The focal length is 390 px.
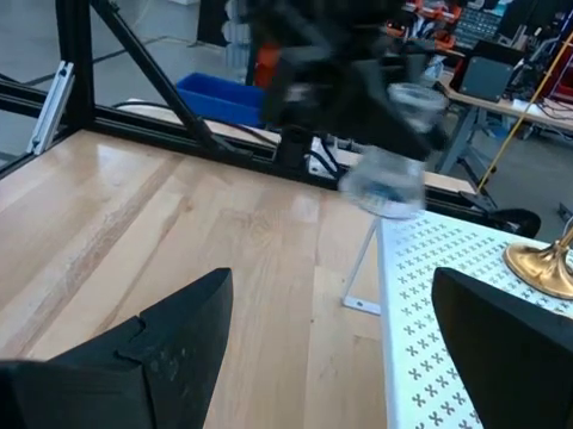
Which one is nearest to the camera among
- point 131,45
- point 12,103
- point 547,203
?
point 131,45

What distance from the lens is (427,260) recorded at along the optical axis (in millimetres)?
308

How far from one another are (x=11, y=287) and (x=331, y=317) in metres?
0.322

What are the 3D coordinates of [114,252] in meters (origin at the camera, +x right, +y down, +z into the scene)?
(-0.196, 0.043, 0.438)

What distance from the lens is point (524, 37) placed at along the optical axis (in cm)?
357.3

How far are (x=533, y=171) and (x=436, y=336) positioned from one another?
3854 mm

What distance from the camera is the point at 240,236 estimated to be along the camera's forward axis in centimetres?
50.9

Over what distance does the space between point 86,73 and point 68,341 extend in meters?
0.459

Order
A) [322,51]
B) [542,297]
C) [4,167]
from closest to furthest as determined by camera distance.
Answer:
1. [322,51]
2. [542,297]
3. [4,167]

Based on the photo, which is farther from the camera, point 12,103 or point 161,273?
point 12,103

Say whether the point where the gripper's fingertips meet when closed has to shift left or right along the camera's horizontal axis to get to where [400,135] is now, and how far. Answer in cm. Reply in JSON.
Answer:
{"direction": "right", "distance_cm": 6.6}

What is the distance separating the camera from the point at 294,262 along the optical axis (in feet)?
1.600

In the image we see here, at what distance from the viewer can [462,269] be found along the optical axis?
30.7 cm

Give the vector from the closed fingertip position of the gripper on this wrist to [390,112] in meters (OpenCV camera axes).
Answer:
(0.059, -0.089, 0.152)

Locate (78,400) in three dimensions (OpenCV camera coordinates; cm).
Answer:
(-2.4, 2.1, 4.4)

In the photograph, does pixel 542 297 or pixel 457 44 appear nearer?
pixel 542 297

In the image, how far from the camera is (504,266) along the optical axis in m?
0.325

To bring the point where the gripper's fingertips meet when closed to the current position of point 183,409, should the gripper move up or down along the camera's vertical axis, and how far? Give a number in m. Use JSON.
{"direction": "down", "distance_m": 0.018}

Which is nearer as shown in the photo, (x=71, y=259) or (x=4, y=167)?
(x=71, y=259)

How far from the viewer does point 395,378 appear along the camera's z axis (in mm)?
209

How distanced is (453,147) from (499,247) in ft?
8.302

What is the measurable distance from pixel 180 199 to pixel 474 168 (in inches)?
122.88

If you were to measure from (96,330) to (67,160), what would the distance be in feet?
1.078

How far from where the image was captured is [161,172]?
23.67 inches

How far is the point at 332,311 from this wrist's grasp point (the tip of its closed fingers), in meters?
0.337

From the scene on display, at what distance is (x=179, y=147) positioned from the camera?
2.160 feet

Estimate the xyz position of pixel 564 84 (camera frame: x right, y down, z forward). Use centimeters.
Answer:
(292.3, -137.6, 395.4)
